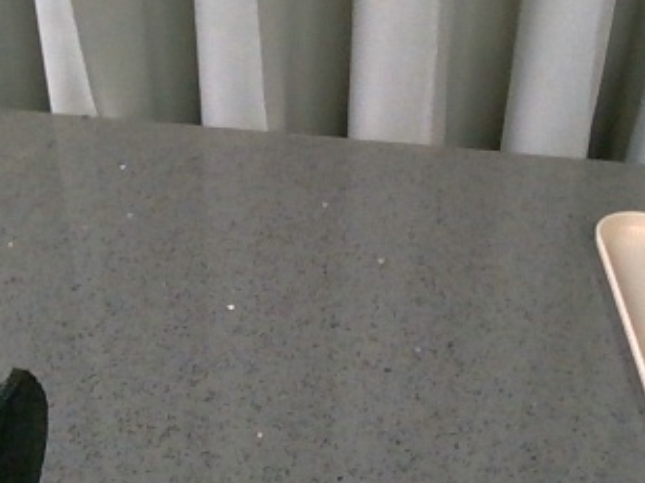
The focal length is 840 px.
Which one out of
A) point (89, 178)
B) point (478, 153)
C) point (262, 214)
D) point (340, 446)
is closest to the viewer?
point (340, 446)

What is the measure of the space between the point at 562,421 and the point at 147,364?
0.221 metres

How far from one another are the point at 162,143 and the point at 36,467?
60.9 cm

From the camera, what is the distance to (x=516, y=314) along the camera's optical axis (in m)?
0.505

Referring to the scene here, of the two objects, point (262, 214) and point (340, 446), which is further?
point (262, 214)

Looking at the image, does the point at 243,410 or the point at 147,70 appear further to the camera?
the point at 147,70

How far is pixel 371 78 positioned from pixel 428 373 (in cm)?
30.6

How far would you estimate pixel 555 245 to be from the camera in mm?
573

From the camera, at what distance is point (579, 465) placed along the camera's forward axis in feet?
1.332

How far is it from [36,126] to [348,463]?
0.449 metres

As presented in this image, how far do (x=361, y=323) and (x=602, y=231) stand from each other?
0.652ft

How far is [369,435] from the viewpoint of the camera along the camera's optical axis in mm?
417

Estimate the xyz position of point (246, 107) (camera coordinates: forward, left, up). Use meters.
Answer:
(0.708, 0.065, 0.114)

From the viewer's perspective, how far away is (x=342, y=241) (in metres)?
0.570

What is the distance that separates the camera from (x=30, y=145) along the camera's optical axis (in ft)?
2.234

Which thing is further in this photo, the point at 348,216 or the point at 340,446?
the point at 348,216

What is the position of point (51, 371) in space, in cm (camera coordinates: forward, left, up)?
(44.9, 14.7, -7.0)

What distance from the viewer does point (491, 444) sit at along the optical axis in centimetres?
41.6

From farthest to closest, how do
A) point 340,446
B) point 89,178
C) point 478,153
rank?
point 478,153 > point 89,178 > point 340,446

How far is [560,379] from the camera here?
0.456 meters

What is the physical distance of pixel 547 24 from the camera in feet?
2.085

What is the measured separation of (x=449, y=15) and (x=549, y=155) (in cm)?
14.5

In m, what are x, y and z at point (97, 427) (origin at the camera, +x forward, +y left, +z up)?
(0.416, 0.112, -0.093)
